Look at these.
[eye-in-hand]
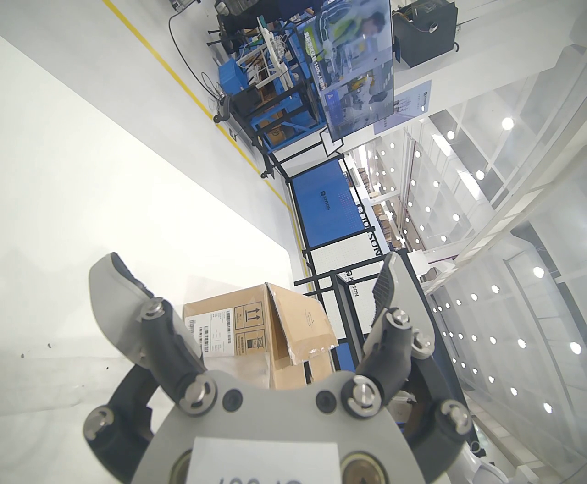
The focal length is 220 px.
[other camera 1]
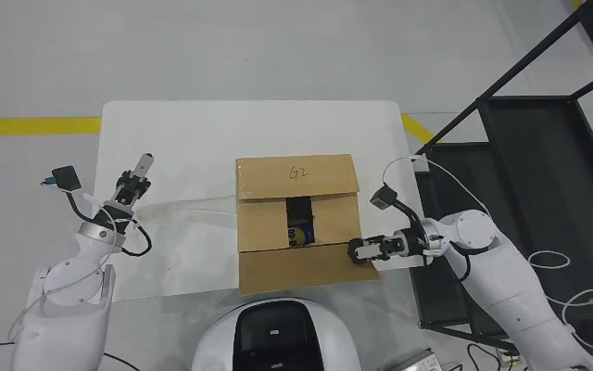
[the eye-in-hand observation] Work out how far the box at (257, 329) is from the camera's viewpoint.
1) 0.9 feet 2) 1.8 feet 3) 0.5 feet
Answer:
1
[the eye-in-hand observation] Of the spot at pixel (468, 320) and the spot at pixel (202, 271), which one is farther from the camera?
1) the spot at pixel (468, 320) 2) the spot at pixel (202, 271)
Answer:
1
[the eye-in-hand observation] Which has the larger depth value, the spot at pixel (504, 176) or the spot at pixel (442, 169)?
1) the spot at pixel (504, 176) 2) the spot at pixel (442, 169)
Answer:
2
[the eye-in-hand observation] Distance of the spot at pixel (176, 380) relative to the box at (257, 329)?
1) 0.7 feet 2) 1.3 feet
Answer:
1
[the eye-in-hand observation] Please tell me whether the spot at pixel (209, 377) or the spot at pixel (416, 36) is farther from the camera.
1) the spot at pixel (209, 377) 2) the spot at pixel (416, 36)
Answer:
2
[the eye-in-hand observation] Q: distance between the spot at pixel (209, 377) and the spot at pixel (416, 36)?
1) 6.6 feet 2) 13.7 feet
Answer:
2
